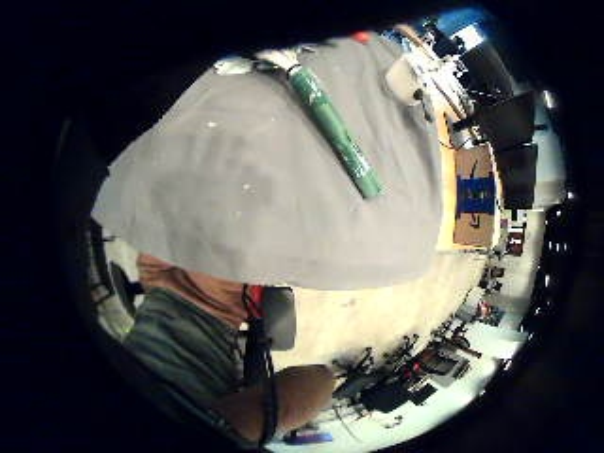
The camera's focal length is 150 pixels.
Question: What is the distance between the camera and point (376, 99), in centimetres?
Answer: Approx. 24.4cm.

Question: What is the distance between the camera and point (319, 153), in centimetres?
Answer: Approx. 20.8cm.

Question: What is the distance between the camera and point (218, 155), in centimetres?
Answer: Approx. 17.4cm.

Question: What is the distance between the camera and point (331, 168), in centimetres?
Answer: Approx. 21.1cm.

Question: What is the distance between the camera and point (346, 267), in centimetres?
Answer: Approx. 20.8cm.

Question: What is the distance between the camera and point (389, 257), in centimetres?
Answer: Approx. 22.9cm.

